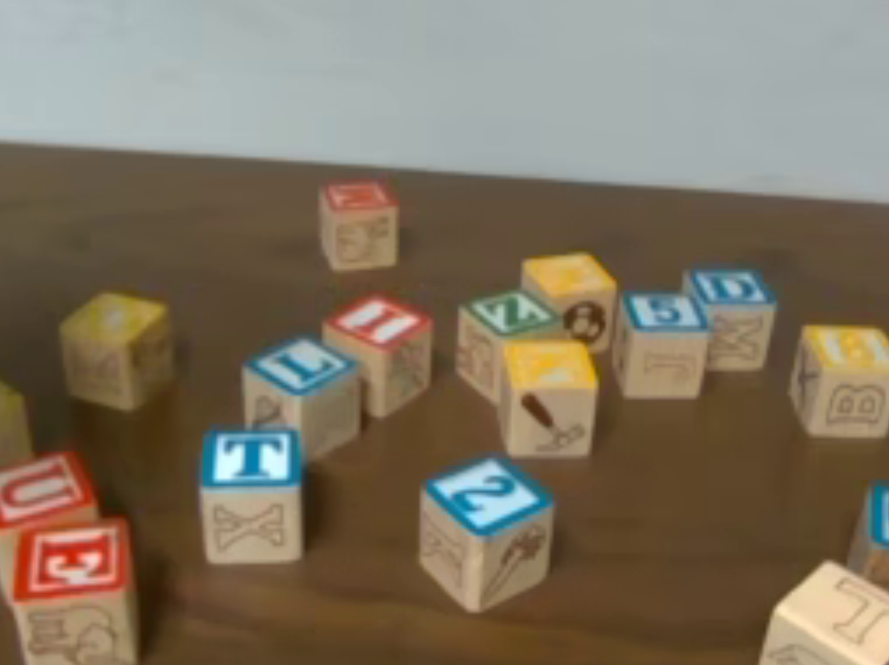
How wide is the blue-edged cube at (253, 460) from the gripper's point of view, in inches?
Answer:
The blue-edged cube at (253, 460): about 1.2 in.
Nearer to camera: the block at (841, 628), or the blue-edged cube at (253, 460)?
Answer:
The block is nearer.
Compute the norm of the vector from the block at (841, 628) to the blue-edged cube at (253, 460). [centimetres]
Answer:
I'd say 17.4 cm.
